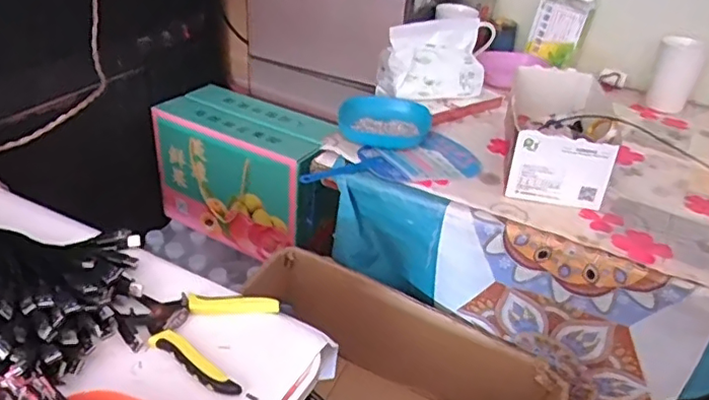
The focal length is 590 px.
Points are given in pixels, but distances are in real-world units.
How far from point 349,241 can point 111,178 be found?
48.1cm

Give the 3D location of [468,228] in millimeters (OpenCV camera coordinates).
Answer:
(139, 35, 722)

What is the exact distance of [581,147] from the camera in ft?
2.28

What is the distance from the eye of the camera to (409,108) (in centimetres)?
89.1

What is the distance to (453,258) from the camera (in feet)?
2.47

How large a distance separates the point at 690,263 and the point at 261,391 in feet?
1.59

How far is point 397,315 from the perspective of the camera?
0.83 metres

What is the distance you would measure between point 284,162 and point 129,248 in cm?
34.2

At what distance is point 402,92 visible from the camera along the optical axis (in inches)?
36.09

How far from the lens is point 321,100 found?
1.11 meters

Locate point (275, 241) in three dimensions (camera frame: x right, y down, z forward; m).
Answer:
(-0.138, 0.071, 1.029)

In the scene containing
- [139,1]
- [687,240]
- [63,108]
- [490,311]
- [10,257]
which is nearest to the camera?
[10,257]

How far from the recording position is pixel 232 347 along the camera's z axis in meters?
0.54

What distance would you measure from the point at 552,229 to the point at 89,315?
0.51m

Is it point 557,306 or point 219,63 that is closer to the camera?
point 557,306

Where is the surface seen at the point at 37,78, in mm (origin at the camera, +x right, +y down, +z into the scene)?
(-470, -179, 877)

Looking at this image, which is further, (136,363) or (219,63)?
(219,63)

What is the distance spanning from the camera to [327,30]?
1006 millimetres

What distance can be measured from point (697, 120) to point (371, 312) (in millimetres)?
645

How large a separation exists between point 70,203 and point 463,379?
2.328 feet

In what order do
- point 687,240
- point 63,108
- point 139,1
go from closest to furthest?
1. point 687,240
2. point 63,108
3. point 139,1

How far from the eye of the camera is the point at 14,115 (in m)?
0.80
